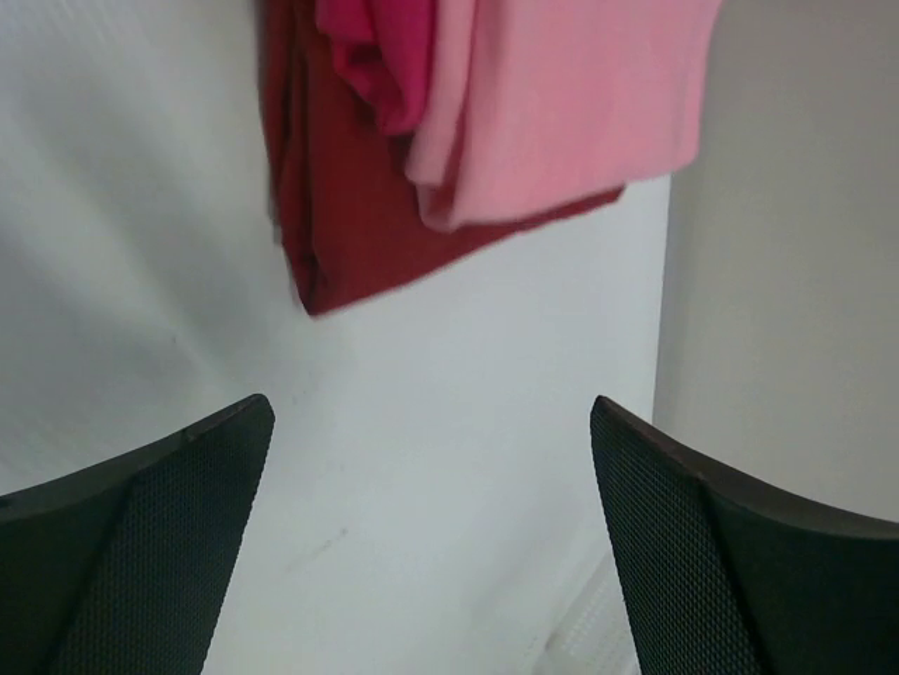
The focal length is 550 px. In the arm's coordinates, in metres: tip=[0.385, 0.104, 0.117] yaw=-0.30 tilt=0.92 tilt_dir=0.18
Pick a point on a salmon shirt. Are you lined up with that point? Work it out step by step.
Salmon shirt: pixel (562, 100)
Where the gripper would land if lowered straight down: (228, 299)
Error right in the picture: about 0.104 m
Error up in the picture: about 0.068 m
Picture right, in the arm's axes = (cos(yaw), sin(yaw)) = (cos(-0.30), sin(-0.30)) = (0.955, -0.296)
Picture up, in the arm's axes = (-sin(yaw), cos(yaw)) = (0.296, 0.955)
Move = error right * picture right + error up * picture up = 0.104 * (0.955, -0.296) + 0.068 * (0.296, 0.955) = (0.119, 0.034) m
Target = tip + move = (0.385, 0.104) + (0.119, 0.034) = (0.504, 0.138) m
Distance to move = sqrt(0.119^2 + 0.034^2) = 0.124 m
Lined up (within 0.02 m)? 0.124 >= 0.02, so no
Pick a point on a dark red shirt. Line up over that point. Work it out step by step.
Dark red shirt: pixel (350, 210)
Where the gripper would land if lowered straight down: (228, 299)
Error right in the picture: about 0.037 m
Error up in the picture: about 0.032 m
Picture right, in the arm's axes = (cos(yaw), sin(yaw)) = (cos(-0.30), sin(-0.30)) = (0.955, -0.296)
Picture up, in the arm's axes = (-sin(yaw), cos(yaw)) = (0.296, 0.955)
Move = error right * picture right + error up * picture up = 0.037 * (0.955, -0.296) + 0.032 * (0.296, 0.955) = (0.045, 0.020) m
Target = tip + move = (0.385, 0.104) + (0.045, 0.020) = (0.430, 0.124) m
Distance to move = sqrt(0.045^2 + 0.020^2) = 0.049 m
Already lined up (within 0.02 m)? 0.049 >= 0.02, so no
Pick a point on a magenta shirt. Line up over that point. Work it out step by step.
Magenta shirt: pixel (377, 49)
Where the gripper would land if lowered straight down: (228, 299)
Error right in the picture: about 0.038 m
Error up in the picture: about 0.084 m
Picture right, in the arm's axes = (cos(yaw), sin(yaw)) = (cos(-0.30), sin(-0.30)) = (0.955, -0.296)
Picture up, in the arm's axes = (-sin(yaw), cos(yaw)) = (0.296, 0.955)
Move = error right * picture right + error up * picture up = 0.038 * (0.955, -0.296) + 0.084 * (0.296, 0.955) = (0.061, 0.069) m
Target = tip + move = (0.385, 0.104) + (0.061, 0.069) = (0.446, 0.173) m
Distance to move = sqrt(0.061^2 + 0.069^2) = 0.092 m
Already lined up (within 0.02 m)? 0.092 >= 0.02, so no
